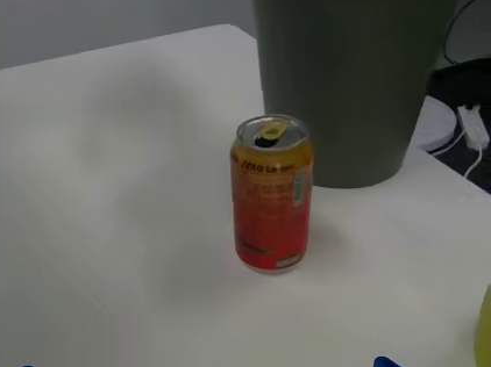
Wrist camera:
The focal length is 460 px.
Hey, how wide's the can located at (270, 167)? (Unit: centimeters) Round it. 6 cm.
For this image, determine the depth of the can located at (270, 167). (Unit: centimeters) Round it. 33 cm.
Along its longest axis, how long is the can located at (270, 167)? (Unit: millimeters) 129 mm.
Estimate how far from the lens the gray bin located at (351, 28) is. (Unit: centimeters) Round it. 38 cm.
